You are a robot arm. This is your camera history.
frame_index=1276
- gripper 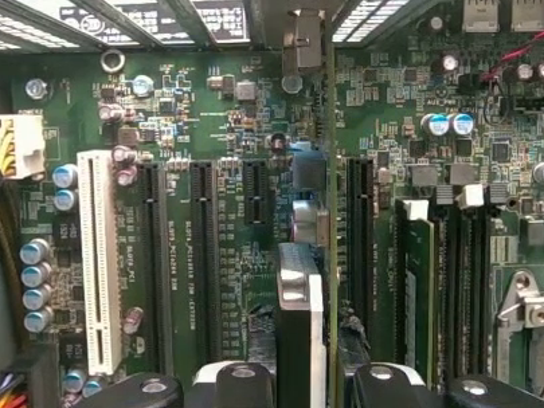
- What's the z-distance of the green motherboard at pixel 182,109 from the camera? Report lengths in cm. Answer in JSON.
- {"value_cm": 20.6}
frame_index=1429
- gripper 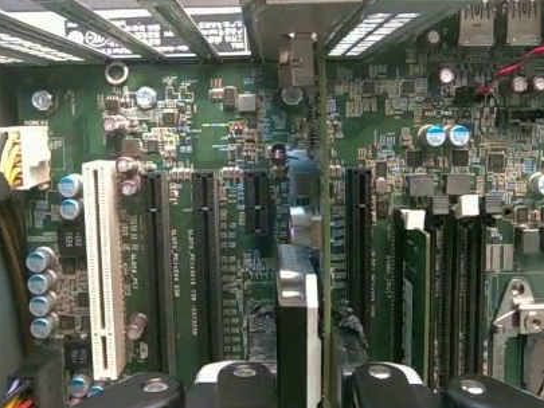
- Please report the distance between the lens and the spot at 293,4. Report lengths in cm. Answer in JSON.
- {"value_cm": 10.3}
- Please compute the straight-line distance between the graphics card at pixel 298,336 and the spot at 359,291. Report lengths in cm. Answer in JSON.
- {"value_cm": 7.5}
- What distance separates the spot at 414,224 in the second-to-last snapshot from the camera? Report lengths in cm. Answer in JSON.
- {"value_cm": 19.6}
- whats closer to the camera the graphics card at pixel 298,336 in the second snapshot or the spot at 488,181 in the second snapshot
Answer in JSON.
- {"value": "graphics card at pixel 298,336 in the second snapshot"}
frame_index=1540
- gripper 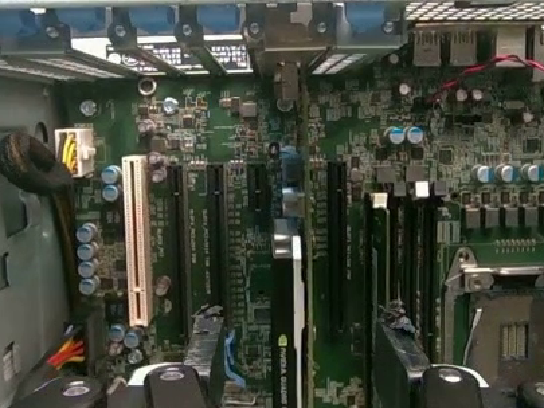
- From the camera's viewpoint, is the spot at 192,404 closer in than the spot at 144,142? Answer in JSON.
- {"value": true}
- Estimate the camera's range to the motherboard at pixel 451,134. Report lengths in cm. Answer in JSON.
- {"value_cm": 27.2}
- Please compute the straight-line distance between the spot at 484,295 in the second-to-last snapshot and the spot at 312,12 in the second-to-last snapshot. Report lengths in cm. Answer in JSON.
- {"value_cm": 15.5}
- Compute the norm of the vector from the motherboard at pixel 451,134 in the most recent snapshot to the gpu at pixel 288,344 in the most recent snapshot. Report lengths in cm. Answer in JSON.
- {"value_cm": 13.8}
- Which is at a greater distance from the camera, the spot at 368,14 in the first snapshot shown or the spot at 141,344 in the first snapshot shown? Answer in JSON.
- {"value": "spot at 141,344 in the first snapshot shown"}
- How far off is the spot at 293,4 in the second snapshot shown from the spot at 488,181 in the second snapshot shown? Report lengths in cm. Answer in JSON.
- {"value_cm": 14.4}
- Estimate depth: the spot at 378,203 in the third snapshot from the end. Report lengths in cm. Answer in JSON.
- {"value_cm": 21.3}
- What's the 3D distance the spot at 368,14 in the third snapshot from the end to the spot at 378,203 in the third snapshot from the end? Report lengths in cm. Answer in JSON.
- {"value_cm": 9.0}
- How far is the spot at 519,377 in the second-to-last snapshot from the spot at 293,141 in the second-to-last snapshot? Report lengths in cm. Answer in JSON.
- {"value_cm": 13.9}
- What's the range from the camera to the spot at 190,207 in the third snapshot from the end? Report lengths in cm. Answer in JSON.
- {"value_cm": 21.1}
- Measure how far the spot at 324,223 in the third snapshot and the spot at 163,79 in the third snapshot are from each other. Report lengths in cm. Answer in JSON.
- {"value_cm": 11.1}
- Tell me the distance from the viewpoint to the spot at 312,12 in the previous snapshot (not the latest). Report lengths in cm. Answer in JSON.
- {"value_cm": 11.2}
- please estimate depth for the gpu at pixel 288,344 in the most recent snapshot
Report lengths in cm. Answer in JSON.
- {"value_cm": 21.5}
